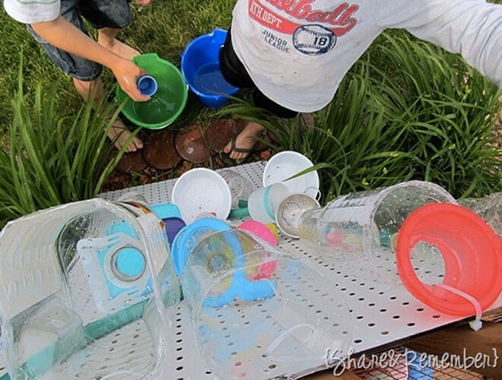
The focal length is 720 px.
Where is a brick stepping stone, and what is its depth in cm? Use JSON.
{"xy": [161, 150], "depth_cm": 245.6}
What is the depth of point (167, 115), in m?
2.411
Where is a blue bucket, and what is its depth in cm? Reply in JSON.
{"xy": [206, 69], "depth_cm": 249.5}
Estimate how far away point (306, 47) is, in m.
1.902
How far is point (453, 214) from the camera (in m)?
1.495
